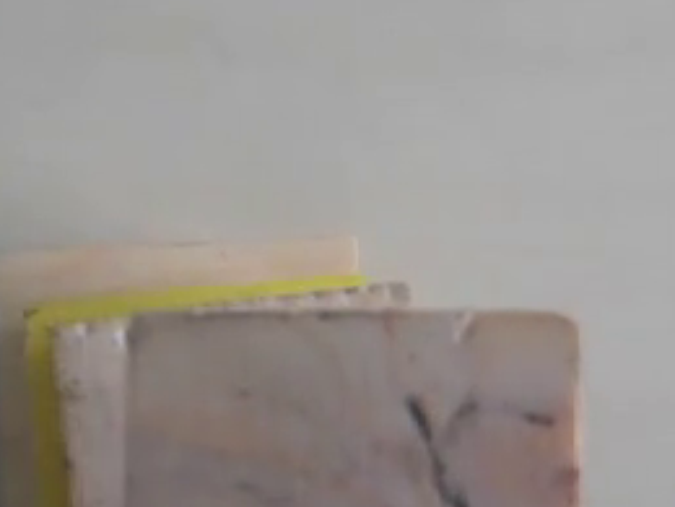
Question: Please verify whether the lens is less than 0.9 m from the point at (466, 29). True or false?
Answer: true

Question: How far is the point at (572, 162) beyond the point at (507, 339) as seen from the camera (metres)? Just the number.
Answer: 0.28

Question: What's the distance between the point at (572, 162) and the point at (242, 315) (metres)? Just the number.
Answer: 0.29

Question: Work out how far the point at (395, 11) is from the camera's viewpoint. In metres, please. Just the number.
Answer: 0.38

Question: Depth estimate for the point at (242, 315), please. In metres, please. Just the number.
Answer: 0.11

